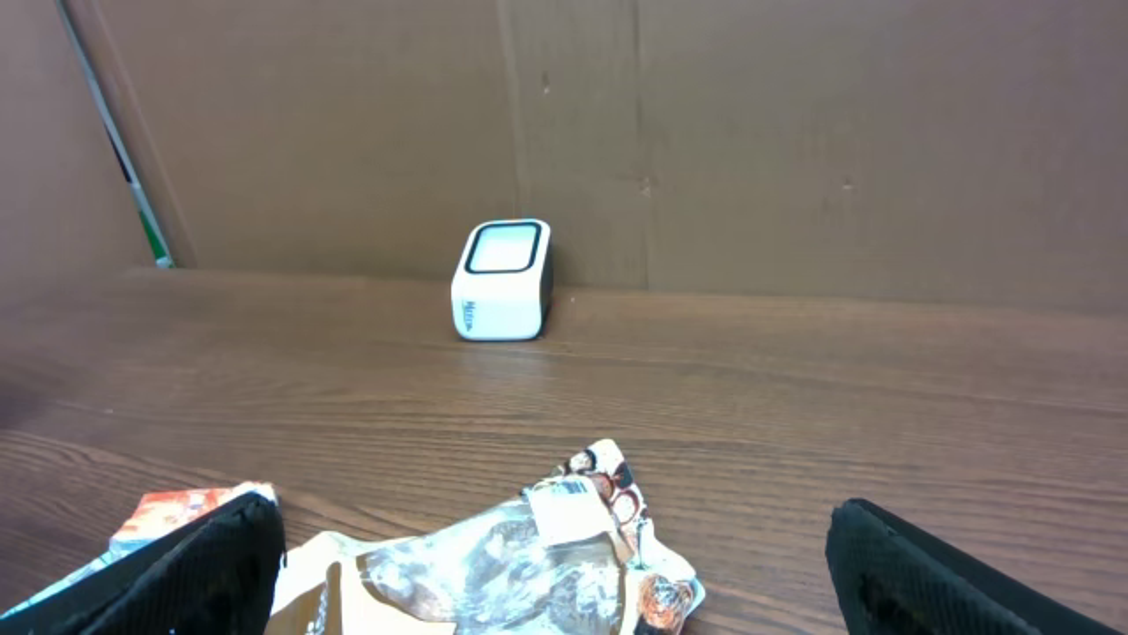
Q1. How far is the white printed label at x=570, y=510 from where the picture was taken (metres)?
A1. Looks like 0.309 metres.

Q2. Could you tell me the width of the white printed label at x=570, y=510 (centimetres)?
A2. About 3.7 centimetres, judging by the image.

